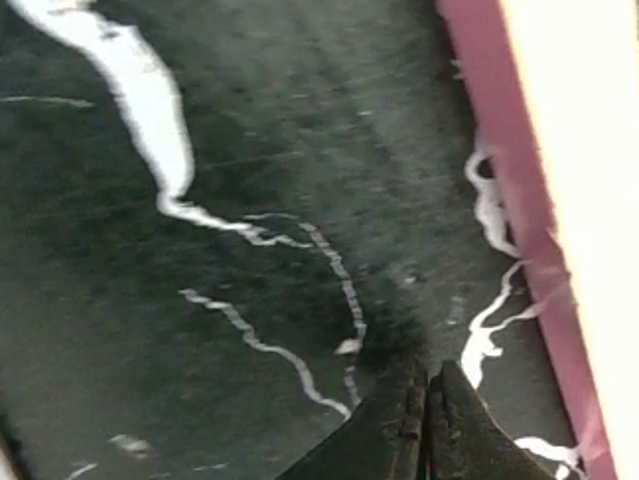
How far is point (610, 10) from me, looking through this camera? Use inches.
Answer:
It's about 3.5 in away.
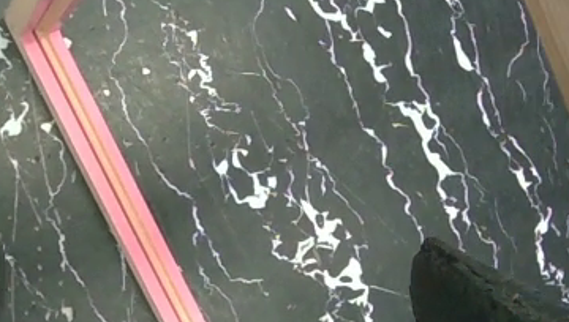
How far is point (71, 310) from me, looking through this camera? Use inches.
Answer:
It's about 14.8 in away.
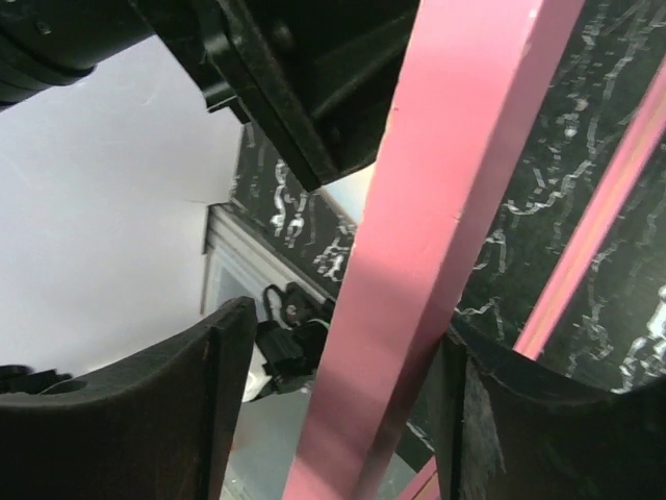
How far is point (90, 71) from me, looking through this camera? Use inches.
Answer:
It's about 5.3 in away.
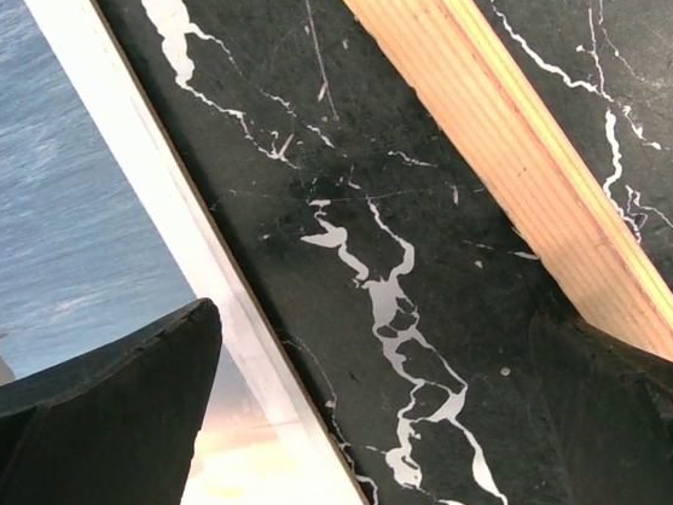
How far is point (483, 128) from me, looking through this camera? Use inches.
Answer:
It's about 5.0 in away.
